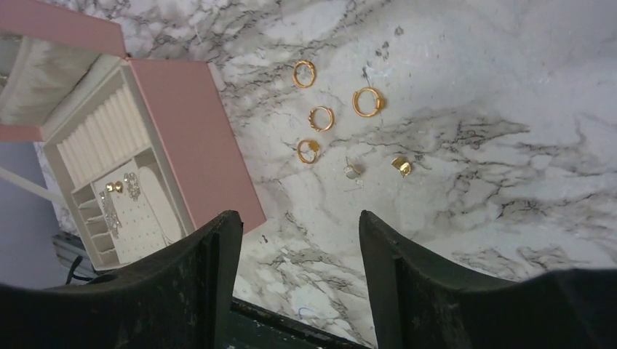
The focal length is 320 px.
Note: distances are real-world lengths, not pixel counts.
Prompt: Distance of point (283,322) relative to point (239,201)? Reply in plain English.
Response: approx 6.2 inches

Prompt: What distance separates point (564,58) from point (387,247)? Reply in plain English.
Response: approx 6.4 inches

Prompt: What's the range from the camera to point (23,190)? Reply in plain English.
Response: Depth: 25.6 inches.

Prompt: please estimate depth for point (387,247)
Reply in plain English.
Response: I'd estimate 3.7 inches.

